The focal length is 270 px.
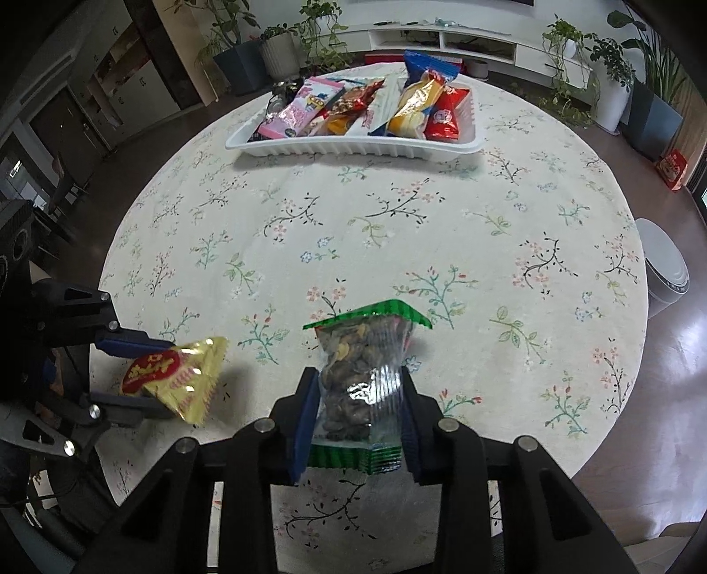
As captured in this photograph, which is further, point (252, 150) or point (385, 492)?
point (252, 150)

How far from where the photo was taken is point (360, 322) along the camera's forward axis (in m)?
0.120

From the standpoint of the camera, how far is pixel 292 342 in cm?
16.0

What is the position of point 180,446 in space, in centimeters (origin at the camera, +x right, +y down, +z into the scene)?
(-5.1, 4.1, 5.9)

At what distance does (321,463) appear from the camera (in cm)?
10.1

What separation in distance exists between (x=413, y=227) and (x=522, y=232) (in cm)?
8.4

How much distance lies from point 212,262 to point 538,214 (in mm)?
270

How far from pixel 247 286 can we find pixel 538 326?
19.7 centimetres

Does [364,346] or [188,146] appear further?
[188,146]

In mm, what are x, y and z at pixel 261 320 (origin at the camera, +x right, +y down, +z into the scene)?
(-62, 9, 171)

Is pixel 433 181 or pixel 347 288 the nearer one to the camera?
pixel 347 288

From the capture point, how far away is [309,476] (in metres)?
0.124

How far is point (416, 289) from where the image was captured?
0.529ft

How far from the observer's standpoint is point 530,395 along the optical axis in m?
0.121

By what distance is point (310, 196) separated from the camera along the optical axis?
21.5 cm

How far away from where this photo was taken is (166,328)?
185 mm

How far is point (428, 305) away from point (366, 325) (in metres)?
0.055

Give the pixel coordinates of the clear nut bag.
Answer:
(360, 389)
